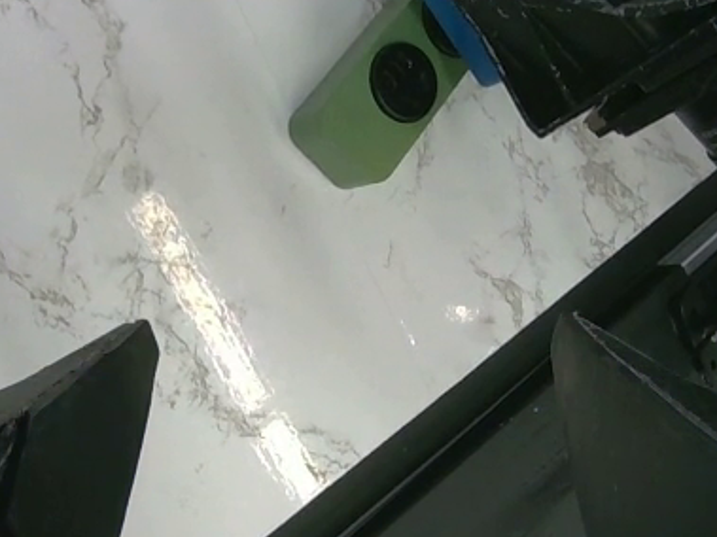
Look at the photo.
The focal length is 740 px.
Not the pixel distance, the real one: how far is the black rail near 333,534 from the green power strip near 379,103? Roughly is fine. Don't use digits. twenty-one centimetres
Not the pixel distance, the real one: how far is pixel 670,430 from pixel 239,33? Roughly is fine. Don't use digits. twenty-eight centimetres
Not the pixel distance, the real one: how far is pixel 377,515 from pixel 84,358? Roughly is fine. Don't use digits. twenty-eight centimetres
